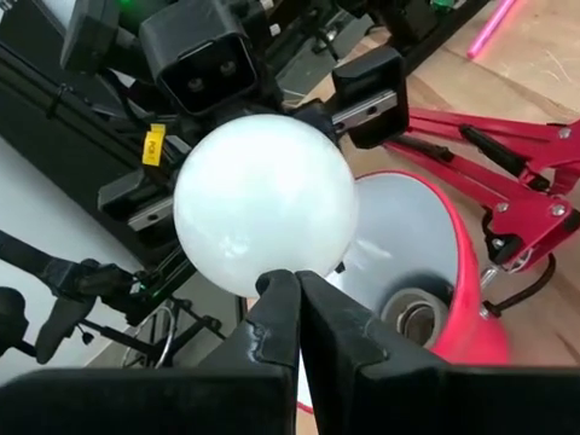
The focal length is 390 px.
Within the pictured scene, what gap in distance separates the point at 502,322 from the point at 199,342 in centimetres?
185.3

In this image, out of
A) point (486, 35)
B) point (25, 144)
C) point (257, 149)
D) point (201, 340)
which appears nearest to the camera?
point (257, 149)

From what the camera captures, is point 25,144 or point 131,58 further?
point 25,144

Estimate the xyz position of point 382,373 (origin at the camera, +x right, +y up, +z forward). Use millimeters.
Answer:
(13, -22, 56)

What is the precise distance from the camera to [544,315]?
0.247m

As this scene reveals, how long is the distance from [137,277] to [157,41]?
60.0 cm

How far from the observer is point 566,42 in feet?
1.160

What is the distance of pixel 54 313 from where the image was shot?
5.945ft

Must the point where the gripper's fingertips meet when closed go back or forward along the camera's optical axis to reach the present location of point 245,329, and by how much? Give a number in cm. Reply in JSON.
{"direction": "back", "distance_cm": 4.0}

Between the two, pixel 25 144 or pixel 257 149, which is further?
pixel 25 144

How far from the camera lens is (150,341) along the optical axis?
2.039m

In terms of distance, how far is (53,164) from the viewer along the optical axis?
246.6 cm

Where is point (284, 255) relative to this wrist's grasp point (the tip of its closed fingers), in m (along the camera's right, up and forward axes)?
(-0.004, 0.007, 0.015)

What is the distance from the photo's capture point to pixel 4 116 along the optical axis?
7.336ft

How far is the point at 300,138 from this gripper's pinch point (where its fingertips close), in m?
0.051

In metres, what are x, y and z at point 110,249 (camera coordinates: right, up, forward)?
(-1.358, -0.242, 2.855)

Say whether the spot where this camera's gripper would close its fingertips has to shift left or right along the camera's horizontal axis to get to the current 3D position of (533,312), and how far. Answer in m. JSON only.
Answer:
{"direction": "right", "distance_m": 0.148}

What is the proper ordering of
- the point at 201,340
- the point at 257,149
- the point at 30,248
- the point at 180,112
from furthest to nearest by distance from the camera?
the point at 201,340 > the point at 30,248 > the point at 180,112 > the point at 257,149

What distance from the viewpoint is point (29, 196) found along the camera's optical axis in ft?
8.125

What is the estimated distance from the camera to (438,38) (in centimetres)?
47.8

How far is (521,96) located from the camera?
1.162 ft

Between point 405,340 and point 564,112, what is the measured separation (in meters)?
0.327

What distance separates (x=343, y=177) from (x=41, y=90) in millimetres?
464

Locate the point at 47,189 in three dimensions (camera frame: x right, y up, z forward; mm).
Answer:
(-1648, 194, 2529)

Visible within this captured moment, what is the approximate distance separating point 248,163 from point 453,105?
0.346 metres

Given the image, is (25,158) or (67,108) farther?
(25,158)

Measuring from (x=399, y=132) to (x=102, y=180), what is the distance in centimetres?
268.9
